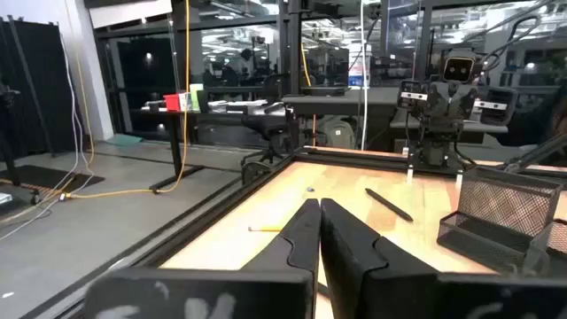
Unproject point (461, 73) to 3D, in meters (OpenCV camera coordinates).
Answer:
(0.324, -0.164, 0.526)

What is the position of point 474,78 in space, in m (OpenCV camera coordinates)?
(0.341, -0.153, 0.515)

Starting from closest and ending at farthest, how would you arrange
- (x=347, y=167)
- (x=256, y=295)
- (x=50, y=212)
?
(x=256, y=295)
(x=347, y=167)
(x=50, y=212)

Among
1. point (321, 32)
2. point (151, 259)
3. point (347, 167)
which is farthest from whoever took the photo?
point (321, 32)

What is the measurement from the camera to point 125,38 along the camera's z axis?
423.2cm

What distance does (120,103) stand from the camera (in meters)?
4.671

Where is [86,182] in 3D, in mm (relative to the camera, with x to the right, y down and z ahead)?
(-2130, 216, 3028)

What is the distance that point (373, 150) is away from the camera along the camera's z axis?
43.75 inches

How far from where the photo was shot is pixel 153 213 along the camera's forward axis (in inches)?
90.97

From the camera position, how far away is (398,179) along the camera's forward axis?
0.684m

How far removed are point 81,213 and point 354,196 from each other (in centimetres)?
255.6

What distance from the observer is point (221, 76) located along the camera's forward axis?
3.898 metres

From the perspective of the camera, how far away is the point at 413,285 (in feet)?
0.129

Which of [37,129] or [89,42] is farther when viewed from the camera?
[89,42]

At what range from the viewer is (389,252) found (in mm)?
64

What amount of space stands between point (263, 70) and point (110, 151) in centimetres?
261.2

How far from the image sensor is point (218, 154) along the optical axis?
393.4cm

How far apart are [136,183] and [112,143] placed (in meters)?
2.120

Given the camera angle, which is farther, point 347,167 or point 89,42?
point 89,42

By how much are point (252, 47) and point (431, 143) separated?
340.8 centimetres

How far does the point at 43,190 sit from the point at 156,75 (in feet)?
7.005

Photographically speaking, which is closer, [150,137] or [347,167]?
[347,167]

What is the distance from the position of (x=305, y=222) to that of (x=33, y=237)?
2.708 metres
